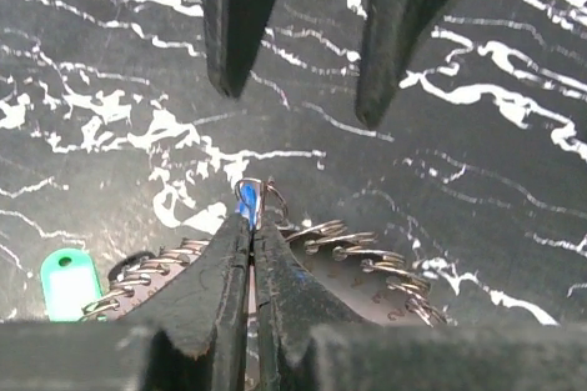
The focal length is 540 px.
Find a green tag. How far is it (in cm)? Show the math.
Pixel: (69, 280)
Edges: (42, 290), (97, 279)
Size in pixels = √((97 - 42)² + (290 - 279)²) = 56 px
Actual size ≈ 2.4 cm
Distance = focal length · actual size / size in pixels = 540 · 2.4 / 56 = 23.1 cm
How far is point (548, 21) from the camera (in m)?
0.354
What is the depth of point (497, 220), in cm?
26.0
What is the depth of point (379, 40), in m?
0.127
